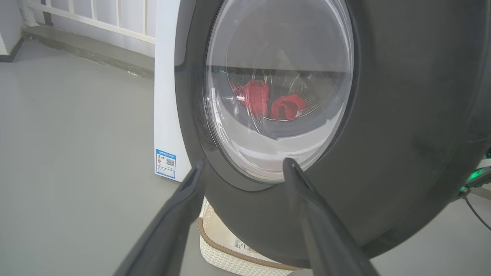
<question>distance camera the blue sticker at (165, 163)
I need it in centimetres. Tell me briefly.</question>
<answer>The blue sticker at (165, 163) has a depth from the camera of 58.2 centimetres.</answer>
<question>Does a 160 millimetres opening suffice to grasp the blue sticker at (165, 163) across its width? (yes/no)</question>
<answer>Yes</answer>
